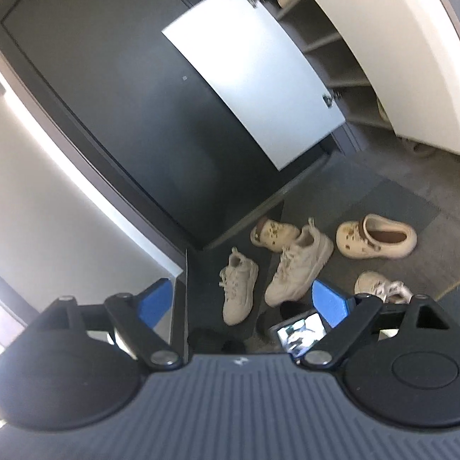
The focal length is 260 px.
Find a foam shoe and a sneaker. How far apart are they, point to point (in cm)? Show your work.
Foam shoe: at (372, 237), depth ≈ 66.6 cm
Sneaker: at (307, 254), depth ≈ 76.5 cm
Offset across the image ≈ 17.4 cm
Depth offset = 76.5 - 66.6 = 9.9 cm
Straight-line distance = √(offset across the image² + depth offset²) = √(17.4² + 9.9²) = 20.0 cm
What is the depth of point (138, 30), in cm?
94.4
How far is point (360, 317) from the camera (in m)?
0.075
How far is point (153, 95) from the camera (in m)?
1.099
